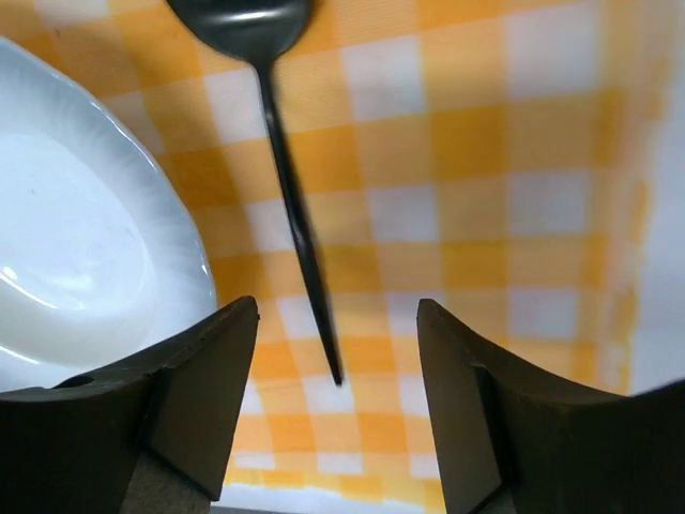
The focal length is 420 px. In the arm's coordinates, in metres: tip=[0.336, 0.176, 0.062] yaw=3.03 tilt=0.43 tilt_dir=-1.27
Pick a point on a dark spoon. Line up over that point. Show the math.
Dark spoon: pixel (250, 31)
Where the gripper would land: (353, 262)
Gap right in the image ≈ -0.031 m
Gap up in the image ≈ 0.087 m
Image right, in the arm's axes = (cos(yaw), sin(yaw)) = (cos(3.03), sin(3.03)) = (-0.994, 0.111)
Image up, in the arm's axes = (-sin(yaw), cos(yaw)) = (-0.111, -0.994)
Move = gap right * image right + gap up * image up = -0.031 * (-0.994, 0.111) + 0.087 * (-0.111, -0.994) = (0.021, -0.090) m
Goal = tip + move = (0.336, 0.176) + (0.021, -0.090) = (0.357, 0.086) m
Distance to move = sqrt(0.021^2 + (-0.090)^2) = 0.092 m
Lined up already (within 0.02 m)? 0.092 >= 0.02, so no
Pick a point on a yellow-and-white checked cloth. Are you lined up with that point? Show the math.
Yellow-and-white checked cloth: pixel (469, 134)
Where the gripper would land: (353, 262)
Gap right in the image ≈ 0.041 m
Gap up in the image ≈ 0.056 m
Image right, in the arm's axes = (cos(yaw), sin(yaw)) = (cos(3.03), sin(3.03)) = (-0.994, 0.111)
Image up, in the arm's axes = (-sin(yaw), cos(yaw)) = (-0.111, -0.994)
Move = gap right * image right + gap up * image up = 0.041 * (-0.994, 0.111) + 0.056 * (-0.111, -0.994) = (-0.047, -0.051) m
Goal = tip + move = (0.336, 0.176) + (-0.047, -0.051) = (0.289, 0.125) m
Distance to move = sqrt((-0.047)^2 + (-0.051)^2) = 0.069 m
Lined up (within 0.02 m)? 0.069 >= 0.02, so no
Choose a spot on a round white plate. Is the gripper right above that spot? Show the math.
Round white plate: pixel (105, 275)
Where the gripper would land: (353, 262)
Gap right in the image ≈ -0.119 m
Gap up in the image ≈ -0.015 m
Image right, in the arm's axes = (cos(yaw), sin(yaw)) = (cos(3.03), sin(3.03)) = (-0.994, 0.111)
Image up, in the arm's axes = (-sin(yaw), cos(yaw)) = (-0.111, -0.994)
Move = gap right * image right + gap up * image up = -0.119 * (-0.994, 0.111) + (-0.015) * (-0.111, -0.994) = (0.120, 0.002) m
Goal = tip + move = (0.336, 0.176) + (0.120, 0.002) = (0.456, 0.178) m
Distance to move = sqrt(0.120^2 + 0.002^2) = 0.120 m
Lined up (within 0.02 m)? 0.120 >= 0.02, so no
